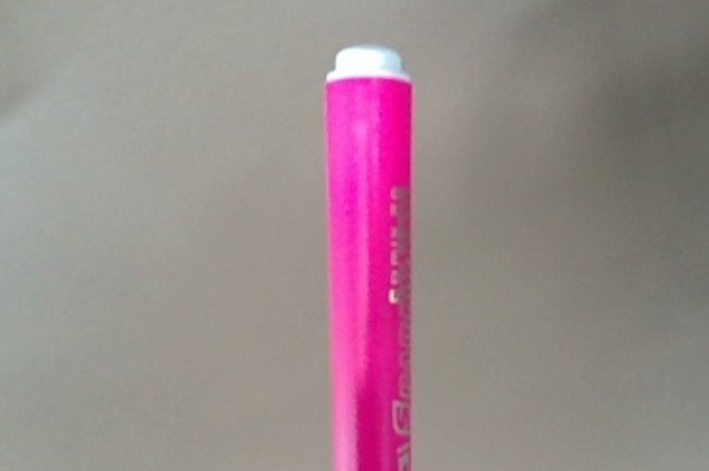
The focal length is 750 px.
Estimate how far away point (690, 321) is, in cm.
28.1
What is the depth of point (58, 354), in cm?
37.0
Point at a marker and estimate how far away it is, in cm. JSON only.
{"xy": [368, 97], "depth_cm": 11.9}
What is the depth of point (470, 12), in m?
0.234
